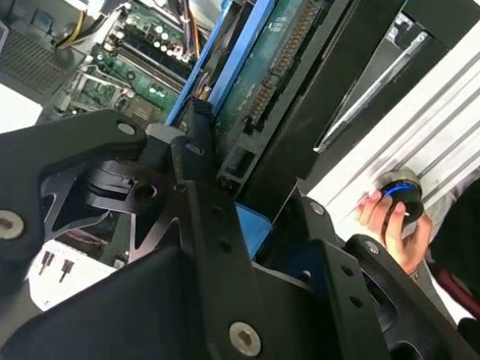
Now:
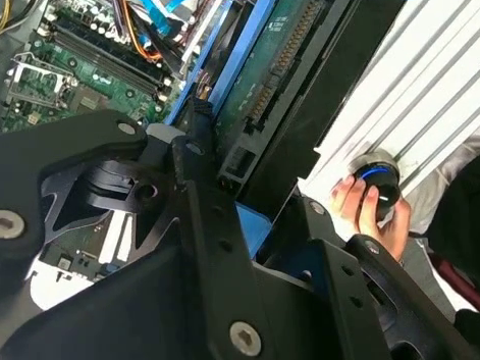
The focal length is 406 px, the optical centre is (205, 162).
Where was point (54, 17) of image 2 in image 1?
[122, 35]
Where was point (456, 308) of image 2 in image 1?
[456, 315]
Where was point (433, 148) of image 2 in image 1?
[454, 168]
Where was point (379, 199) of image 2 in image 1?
[404, 214]
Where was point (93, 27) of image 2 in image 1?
[156, 44]
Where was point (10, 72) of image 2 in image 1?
[75, 83]
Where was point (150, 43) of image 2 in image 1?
hidden
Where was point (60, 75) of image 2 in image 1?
[118, 87]
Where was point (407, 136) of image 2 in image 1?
[431, 156]
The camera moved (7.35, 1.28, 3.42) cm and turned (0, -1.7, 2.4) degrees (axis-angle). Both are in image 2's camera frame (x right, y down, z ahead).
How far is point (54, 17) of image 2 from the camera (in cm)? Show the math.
In image 1: (122, 35)
Lens distortion: small
Without the rotation = (122, 35) rotated by (0, 1.7, -2.4) degrees = (129, 39)
Disparity in x = 129 - 54 = 75 px
Pixels from centre = 129 - 205 = -76 px
Depth = (focal length * move right - pixels from centre * move ahead) / disparity = (406 * 7.35 - (-76) * 3.42) / 75 = (2984.1 - (-259.92)) / 75 = 3244.02 / 75 = 43.3 cm
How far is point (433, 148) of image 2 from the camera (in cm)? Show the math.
In image 1: (454, 168)
Lens distortion: small
Without the rotation = (454, 168) rotated by (0, 1.7, -2.4) degrees = (471, 157)
Disparity in x = 471 - 433 = 38 px
Pixels from centre = 471 - 205 = 266 px
Depth = (focal length * move right - pixels from centre * move ahead) / disparity = (406 * 7.35 - 266 * 3.42) / 38 = (2984.1 - 909.72) / 38 = 2074.38 / 38 = 54.6 cm
